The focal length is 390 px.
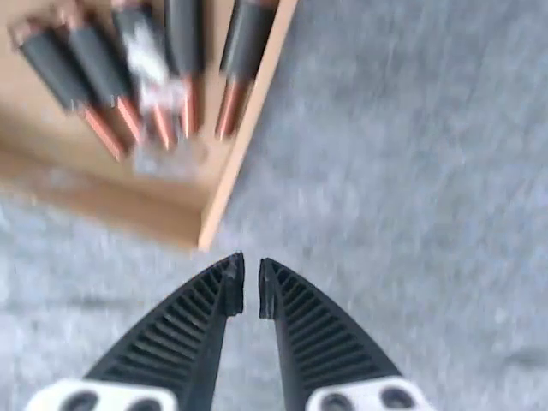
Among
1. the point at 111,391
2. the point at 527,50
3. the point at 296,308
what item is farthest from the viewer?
the point at 527,50

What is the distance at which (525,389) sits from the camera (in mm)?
248

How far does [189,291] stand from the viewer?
10.9cm

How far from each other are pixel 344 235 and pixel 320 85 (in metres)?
0.083

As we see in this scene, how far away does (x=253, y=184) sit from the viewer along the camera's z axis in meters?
0.210

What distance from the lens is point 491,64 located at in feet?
0.631

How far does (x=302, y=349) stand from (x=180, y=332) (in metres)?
0.030

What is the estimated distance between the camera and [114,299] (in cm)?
23.2

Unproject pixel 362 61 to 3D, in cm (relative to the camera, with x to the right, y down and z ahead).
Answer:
(4.0, -7.2, 19.3)

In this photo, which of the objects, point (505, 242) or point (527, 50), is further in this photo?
point (505, 242)

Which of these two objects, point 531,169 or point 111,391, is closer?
point 111,391

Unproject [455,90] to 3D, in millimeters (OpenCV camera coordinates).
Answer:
(87, -59, 196)

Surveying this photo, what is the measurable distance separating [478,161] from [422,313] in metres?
0.095

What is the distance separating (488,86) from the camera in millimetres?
195

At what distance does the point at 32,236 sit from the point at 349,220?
0.591ft

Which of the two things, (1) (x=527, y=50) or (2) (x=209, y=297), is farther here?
(1) (x=527, y=50)

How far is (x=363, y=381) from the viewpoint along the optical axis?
8.0cm

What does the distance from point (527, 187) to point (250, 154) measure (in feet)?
0.493

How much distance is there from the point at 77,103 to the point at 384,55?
0.153 meters

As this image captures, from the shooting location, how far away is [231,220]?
0.217 m

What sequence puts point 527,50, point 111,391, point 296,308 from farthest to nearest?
point 527,50, point 296,308, point 111,391

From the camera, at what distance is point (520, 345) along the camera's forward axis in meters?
0.239

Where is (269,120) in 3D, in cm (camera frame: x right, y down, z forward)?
(-0.7, -4.5, 20.1)
